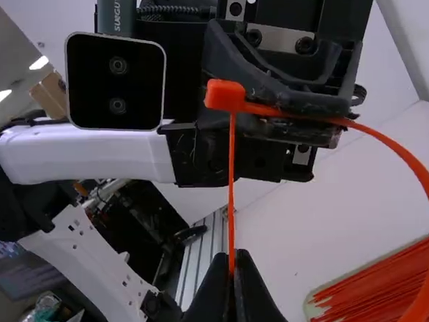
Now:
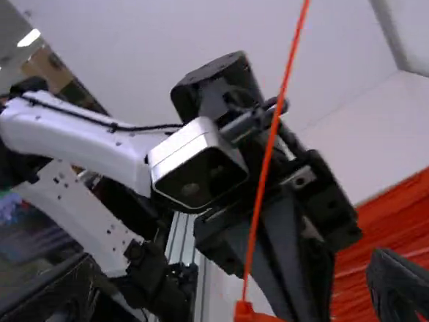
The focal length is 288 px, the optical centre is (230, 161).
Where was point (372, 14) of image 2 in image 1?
[392, 44]
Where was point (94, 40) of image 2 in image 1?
hidden
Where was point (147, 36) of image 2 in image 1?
hidden
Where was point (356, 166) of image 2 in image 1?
[385, 206]
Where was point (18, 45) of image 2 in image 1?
[30, 67]
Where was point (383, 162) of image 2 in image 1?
[416, 204]
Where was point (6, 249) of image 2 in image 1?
[6, 283]
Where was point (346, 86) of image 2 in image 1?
[365, 117]
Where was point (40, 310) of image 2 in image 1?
on the gripper
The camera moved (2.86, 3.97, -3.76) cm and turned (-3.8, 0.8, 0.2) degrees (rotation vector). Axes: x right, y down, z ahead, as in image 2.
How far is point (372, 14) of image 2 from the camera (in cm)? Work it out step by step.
Match in image 1: (392, 44)
Lens distortion: small
Corrected for the turn = (392, 44) rotated by (3.8, -0.8, -0.2) degrees = (391, 22)
Disparity in x = 391 − 372 = 19 px
Pixels from centre = 391 − 230 = 161 px
Depth = (focal length × move right − pixels from centre × move ahead) ÷ disparity = (288 × 2.86 − 161 × (-3.76)) ÷ 19 = (823.68 − (-605.36)) ÷ 19 = 1429.04 ÷ 19 = 75.2 cm
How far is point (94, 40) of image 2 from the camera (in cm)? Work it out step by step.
Match in image 1: hidden, so can't triangulate
Depth by eye ≈ 75.7 cm
